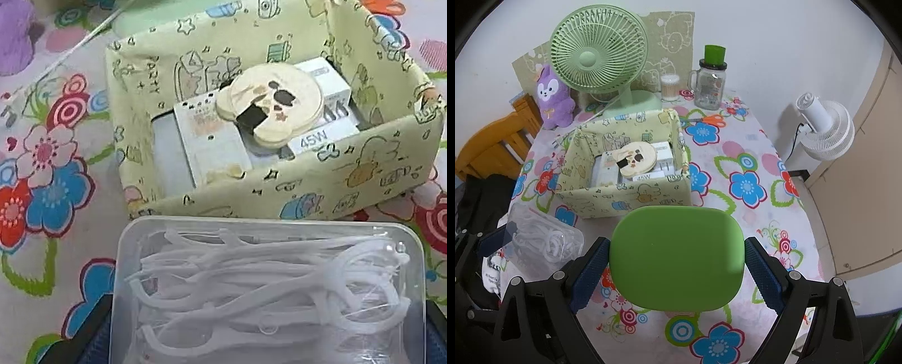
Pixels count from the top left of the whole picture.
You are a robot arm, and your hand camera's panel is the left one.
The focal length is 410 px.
pixel <146, 335> or pixel <383, 152> nearer camera: Pixel <146, 335>.
closer one (the yellow patterned storage box at pixel <294, 184>, pixel <374, 195>): The yellow patterned storage box at pixel <294, 184>.
distance from camera to pixel <401, 180>: 26.6 centimeters.
depth of pixel <354, 18>: 28.4 centimeters.
range to pixel <188, 53>: 30.5 centimeters.
pixel <78, 178> depth (from camera): 34.6 centimeters.
real distance the yellow patterned storage box at pixel <294, 184> to pixel <383, 152>: 5.6 centimeters.
